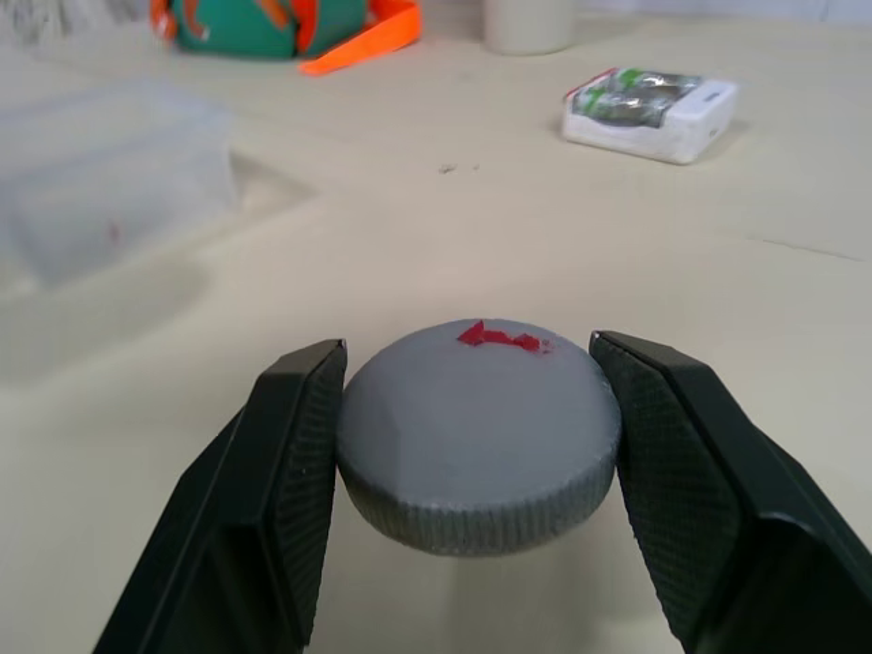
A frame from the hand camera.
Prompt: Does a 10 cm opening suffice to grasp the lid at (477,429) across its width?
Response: yes

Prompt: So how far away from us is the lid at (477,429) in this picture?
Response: 8.1 cm

